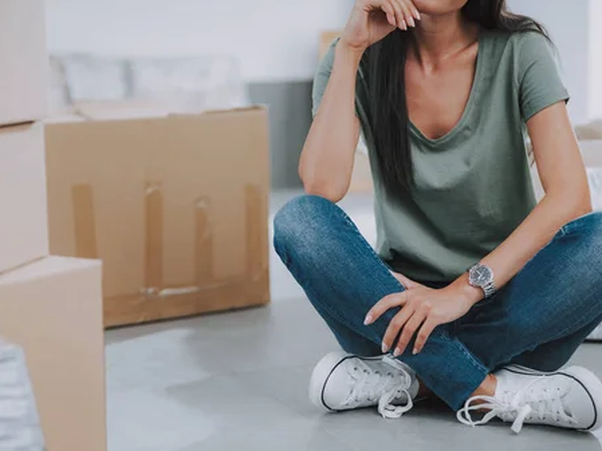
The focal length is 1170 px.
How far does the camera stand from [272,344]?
96.1 inches

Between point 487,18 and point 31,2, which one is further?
point 487,18

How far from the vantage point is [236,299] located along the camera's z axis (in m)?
2.80

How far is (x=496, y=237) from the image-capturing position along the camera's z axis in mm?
1972

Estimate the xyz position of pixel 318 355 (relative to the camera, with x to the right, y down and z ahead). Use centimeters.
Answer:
(3, 26, 235)

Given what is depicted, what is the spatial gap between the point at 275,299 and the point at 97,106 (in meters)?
1.37

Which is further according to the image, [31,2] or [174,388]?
[174,388]

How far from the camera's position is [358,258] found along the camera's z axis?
182 cm

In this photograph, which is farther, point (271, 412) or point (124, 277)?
point (124, 277)

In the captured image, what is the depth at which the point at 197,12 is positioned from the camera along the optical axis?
479cm

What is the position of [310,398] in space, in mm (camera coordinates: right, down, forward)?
(15, 286, 1940)

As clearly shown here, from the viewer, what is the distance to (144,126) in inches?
103

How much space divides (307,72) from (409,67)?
321cm

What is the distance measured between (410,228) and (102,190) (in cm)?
86

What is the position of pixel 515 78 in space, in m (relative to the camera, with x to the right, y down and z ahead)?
(0.35, -0.24, 1.91)

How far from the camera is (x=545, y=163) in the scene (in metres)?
1.87

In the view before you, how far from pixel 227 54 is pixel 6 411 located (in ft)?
12.5

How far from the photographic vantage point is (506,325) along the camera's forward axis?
1853mm

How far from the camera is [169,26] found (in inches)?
186

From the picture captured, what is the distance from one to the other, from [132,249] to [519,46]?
1.08m

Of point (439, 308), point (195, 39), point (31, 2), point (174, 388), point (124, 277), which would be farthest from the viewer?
point (195, 39)

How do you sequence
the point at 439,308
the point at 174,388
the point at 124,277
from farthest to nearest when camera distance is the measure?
1. the point at 124,277
2. the point at 174,388
3. the point at 439,308

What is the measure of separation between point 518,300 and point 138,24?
10.1 feet
